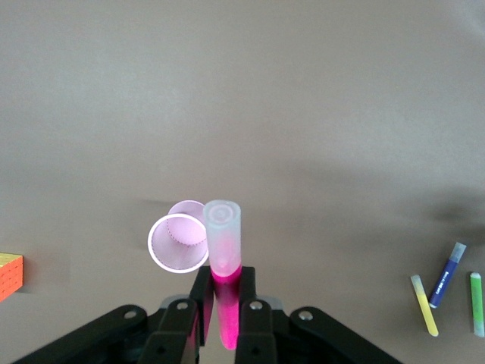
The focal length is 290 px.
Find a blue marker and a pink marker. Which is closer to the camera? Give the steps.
Blue marker: pixel (445, 277), depth ≈ 53.7 cm
Pink marker: pixel (221, 214), depth ≈ 11.9 cm
Comparison: 11.9 < 53.7
Closer: pink marker
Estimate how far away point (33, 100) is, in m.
0.468
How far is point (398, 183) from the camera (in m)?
0.513
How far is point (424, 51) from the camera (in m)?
0.473
